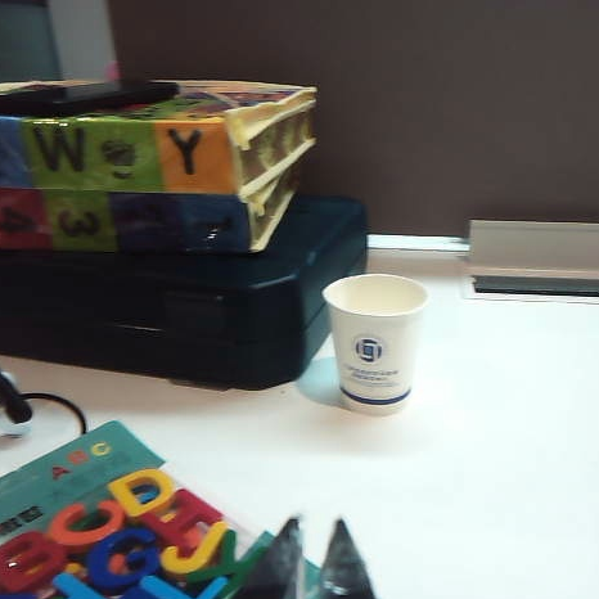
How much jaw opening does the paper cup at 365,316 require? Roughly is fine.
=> 2 in or so.
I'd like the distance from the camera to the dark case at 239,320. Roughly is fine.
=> It's 17 in away.
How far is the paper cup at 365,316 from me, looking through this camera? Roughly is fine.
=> About 15 in.
